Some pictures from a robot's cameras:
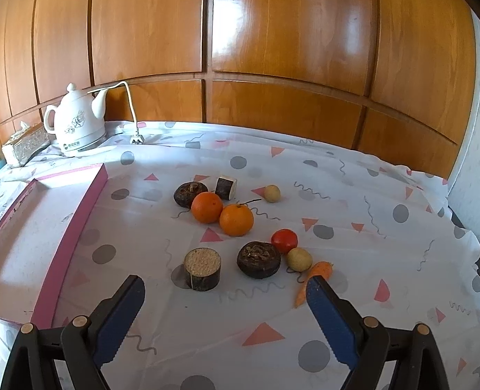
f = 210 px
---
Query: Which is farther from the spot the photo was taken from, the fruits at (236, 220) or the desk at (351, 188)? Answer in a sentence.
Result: The more distant is the desk.
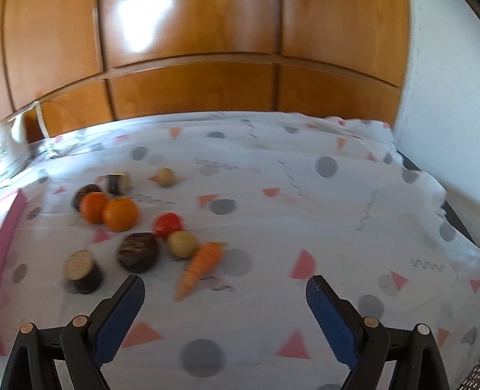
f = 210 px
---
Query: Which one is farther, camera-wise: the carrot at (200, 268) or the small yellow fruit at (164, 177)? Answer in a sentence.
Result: The farther one is the small yellow fruit.
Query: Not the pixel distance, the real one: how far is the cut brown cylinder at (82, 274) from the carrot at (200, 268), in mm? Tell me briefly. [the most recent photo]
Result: Looks like 106 mm.
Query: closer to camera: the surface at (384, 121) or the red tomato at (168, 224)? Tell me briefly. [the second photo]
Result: The red tomato at (168, 224).
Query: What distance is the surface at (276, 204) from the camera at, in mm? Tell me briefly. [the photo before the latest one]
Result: Depth: 312 mm.
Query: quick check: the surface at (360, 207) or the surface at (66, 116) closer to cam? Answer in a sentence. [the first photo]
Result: The surface at (360, 207) is in front.
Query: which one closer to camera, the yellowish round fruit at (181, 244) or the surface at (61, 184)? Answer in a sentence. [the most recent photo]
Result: The yellowish round fruit at (181, 244) is closer.
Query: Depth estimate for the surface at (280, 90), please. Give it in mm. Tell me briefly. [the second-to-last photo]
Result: Around 440 mm.
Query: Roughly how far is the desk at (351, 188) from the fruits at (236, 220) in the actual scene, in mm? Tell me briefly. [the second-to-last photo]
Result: Somewhere around 215 mm.
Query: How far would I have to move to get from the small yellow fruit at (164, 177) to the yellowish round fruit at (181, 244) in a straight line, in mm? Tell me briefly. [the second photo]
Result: About 122 mm, straight-line.
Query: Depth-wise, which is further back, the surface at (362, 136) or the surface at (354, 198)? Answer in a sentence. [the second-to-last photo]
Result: The surface at (362, 136), it's more distant.
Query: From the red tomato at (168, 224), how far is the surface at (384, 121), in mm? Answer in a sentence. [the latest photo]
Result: I get 616 mm.
